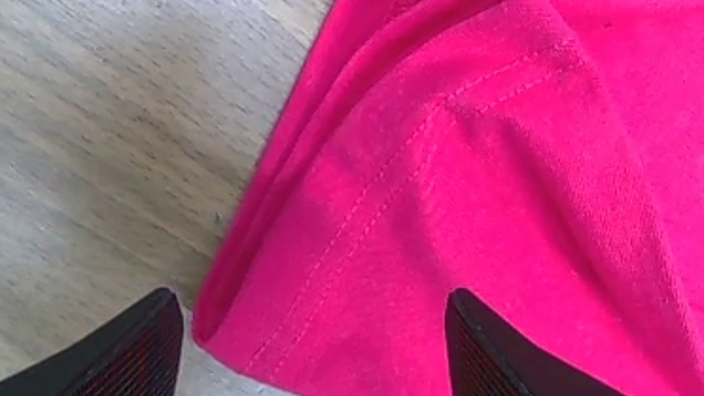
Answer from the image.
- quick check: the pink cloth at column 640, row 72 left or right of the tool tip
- Right
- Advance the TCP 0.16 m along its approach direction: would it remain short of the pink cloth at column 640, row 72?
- No
